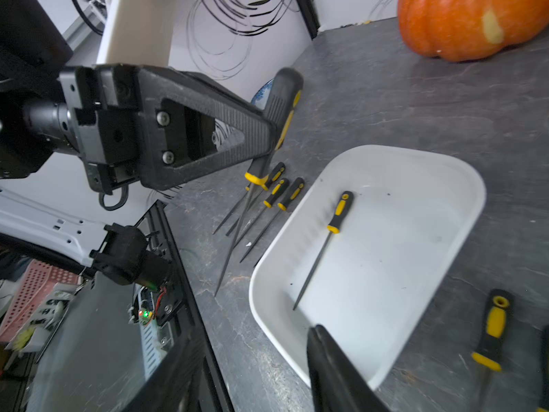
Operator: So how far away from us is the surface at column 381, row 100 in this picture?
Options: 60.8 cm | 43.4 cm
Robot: 43.4 cm
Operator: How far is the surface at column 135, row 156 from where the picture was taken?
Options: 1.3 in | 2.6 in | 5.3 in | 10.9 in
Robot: 5.3 in
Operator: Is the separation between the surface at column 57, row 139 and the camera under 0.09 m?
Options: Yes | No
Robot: No
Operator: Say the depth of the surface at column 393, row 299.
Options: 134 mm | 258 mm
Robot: 258 mm
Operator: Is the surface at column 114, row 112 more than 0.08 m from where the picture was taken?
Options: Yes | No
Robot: Yes
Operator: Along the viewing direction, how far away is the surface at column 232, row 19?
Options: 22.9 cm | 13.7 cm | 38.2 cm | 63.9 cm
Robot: 63.9 cm
